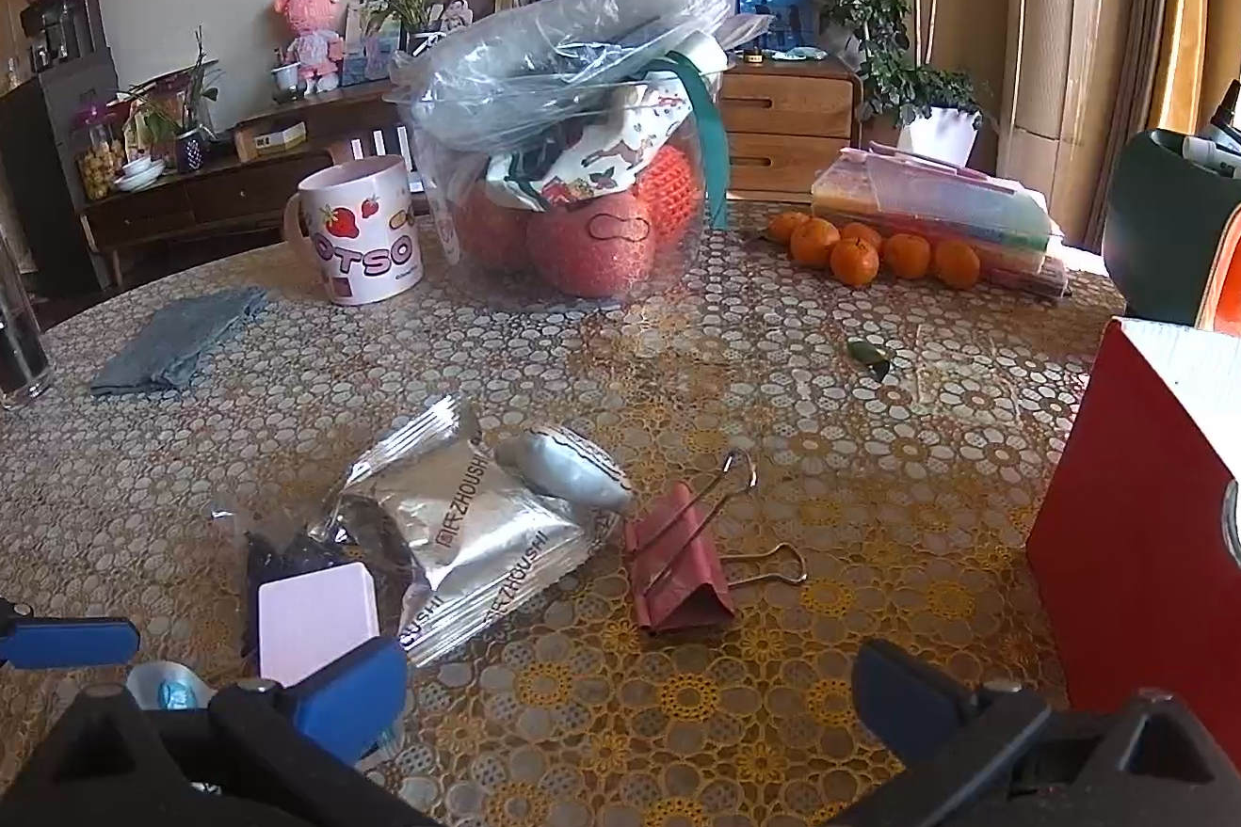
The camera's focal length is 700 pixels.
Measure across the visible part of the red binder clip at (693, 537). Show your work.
Real size: about 5.3 cm
Endpoints: (670, 492), (734, 616)
Size in the image = sqrt((734 - 670)^2 + (616 - 492)^2) = 140 px
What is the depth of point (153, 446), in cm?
35.9
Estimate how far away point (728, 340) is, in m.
0.402
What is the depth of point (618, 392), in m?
0.366
